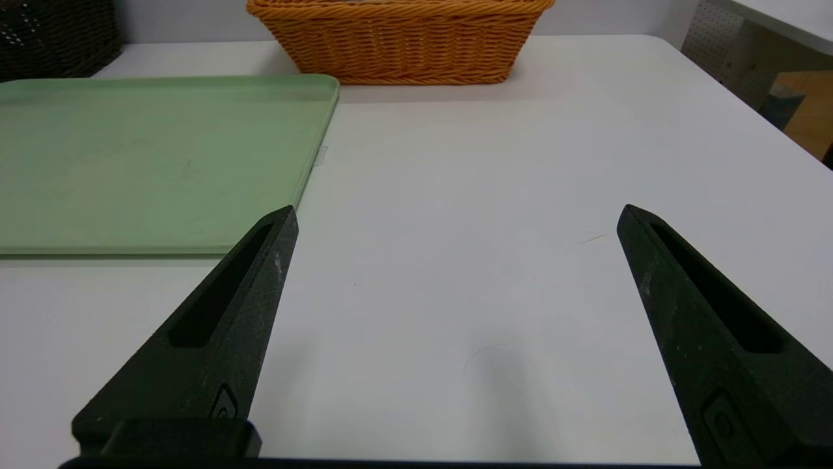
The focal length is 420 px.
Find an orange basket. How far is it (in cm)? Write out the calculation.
Location: (366, 41)
Endpoints: (279, 42), (524, 42)
Span in the image = 524 - 279 = 245 px
Actual span: about 24.4 cm
Distance = focal length * actual span / span in the image = 420 * 24.4 / 245 = 41.8 cm
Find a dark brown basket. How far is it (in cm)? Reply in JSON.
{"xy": [59, 33], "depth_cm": 44.5}
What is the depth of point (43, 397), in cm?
20.0
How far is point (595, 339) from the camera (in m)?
0.21
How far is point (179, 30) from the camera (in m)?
0.58
